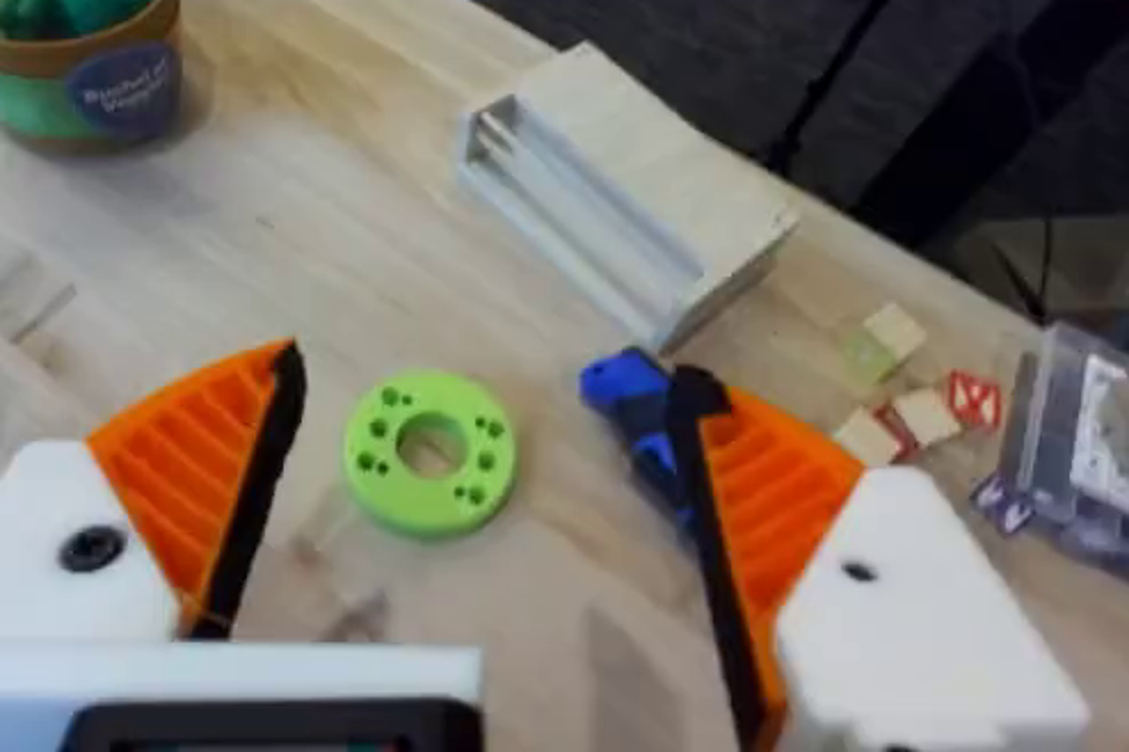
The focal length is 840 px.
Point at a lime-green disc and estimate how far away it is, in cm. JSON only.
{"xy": [428, 405], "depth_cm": 43.5}
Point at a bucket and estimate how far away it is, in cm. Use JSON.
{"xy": [78, 92], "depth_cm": 45.4}
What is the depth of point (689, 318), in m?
0.468
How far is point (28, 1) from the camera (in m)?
0.450
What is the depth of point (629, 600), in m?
0.417
